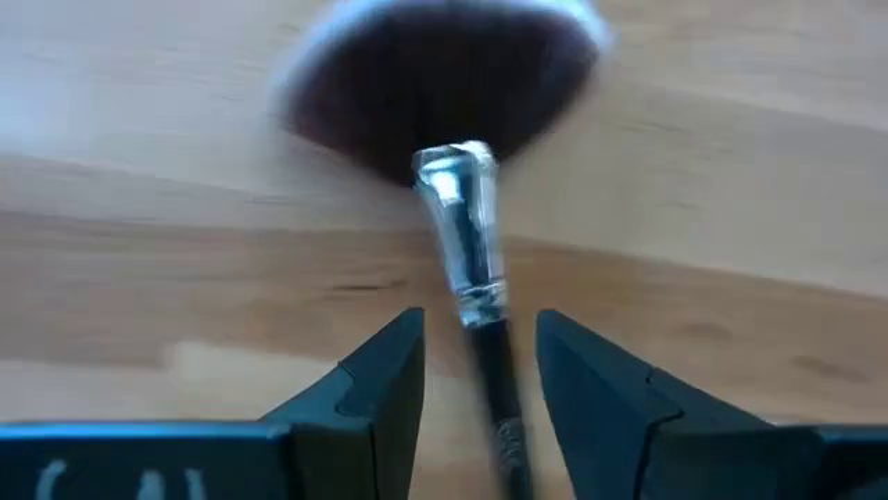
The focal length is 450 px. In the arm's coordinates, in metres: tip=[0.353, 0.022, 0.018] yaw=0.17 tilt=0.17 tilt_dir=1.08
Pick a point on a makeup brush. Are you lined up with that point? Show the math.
Makeup brush: at (466, 221)
Spot straight below the gripper: (483, 322)
Error right in the image ≈ -0.005 m
Error up in the image ≈ 0.027 m
Image right, in the arm's axes = (cos(yaw), sin(yaw)) = (cos(0.17), sin(0.17)) = (0.986, 0.169)
Image up, in the arm's axes = (-sin(yaw), cos(yaw)) = (-0.169, 0.986)
Move = error right × image right + error up × image up = -0.005 × (0.986, 0.169) + 0.027 × (-0.169, 0.986) = (-0.009, 0.026) m
New position = tip + move = (0.353, 0.022) + (-0.009, 0.026) = (0.344, 0.048) m
Length of the move = √((-0.009)² + 0.026²) = 0.028 m
Lined up (within 0.02 m)? 0.028 ≥ 0.02, so no
